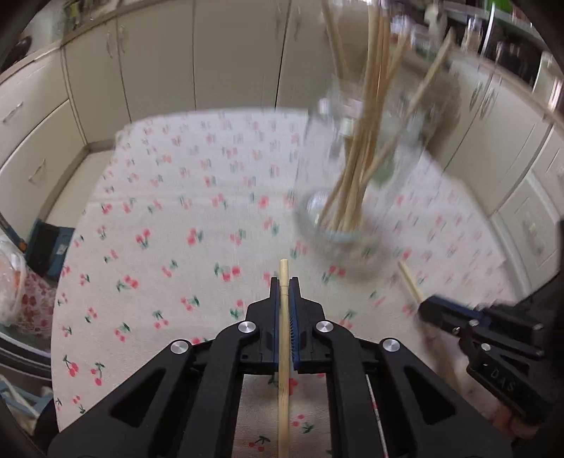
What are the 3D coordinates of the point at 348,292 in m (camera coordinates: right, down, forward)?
(0.051, 0.048, 0.153)

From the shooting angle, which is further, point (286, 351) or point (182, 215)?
point (182, 215)

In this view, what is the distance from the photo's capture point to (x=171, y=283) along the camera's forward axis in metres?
0.14

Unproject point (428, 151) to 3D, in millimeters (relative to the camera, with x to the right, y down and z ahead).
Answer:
(735, -387, 852)

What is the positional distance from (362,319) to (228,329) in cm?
10.5

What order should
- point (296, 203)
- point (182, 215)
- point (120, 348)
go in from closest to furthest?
point (120, 348) → point (182, 215) → point (296, 203)

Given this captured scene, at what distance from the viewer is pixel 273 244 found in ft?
0.57

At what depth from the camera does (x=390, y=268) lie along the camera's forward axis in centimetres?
17.1

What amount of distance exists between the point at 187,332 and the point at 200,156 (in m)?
0.19

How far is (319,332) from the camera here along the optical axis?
7.8cm

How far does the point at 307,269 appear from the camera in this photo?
0.16 m

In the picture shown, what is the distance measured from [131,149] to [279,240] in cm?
23.5

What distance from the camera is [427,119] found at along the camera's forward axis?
643mm

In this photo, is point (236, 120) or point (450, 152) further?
point (450, 152)

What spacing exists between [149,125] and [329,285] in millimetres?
332

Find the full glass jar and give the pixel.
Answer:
(356, 183)

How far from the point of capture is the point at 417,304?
0.495 feet

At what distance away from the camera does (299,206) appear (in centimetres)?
20.2
